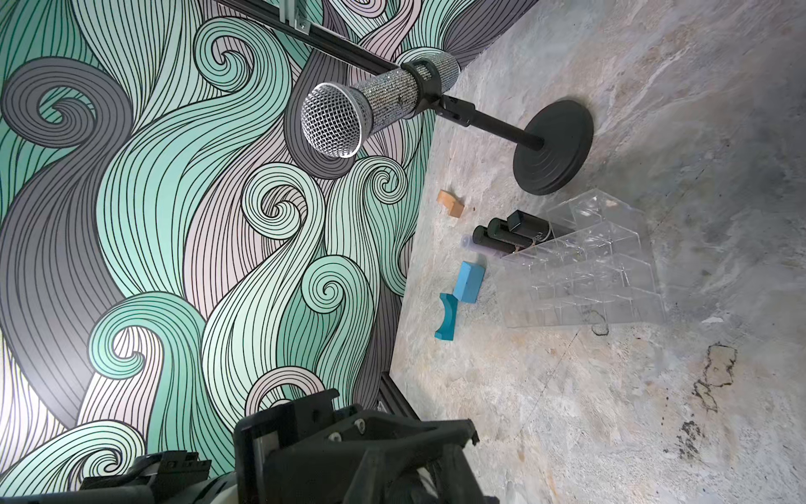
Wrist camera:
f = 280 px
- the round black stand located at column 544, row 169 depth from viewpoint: 0.350 m
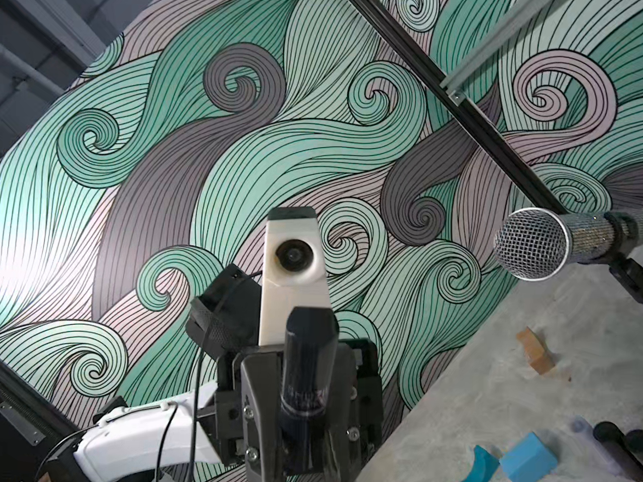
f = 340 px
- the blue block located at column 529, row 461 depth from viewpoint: 0.398 m
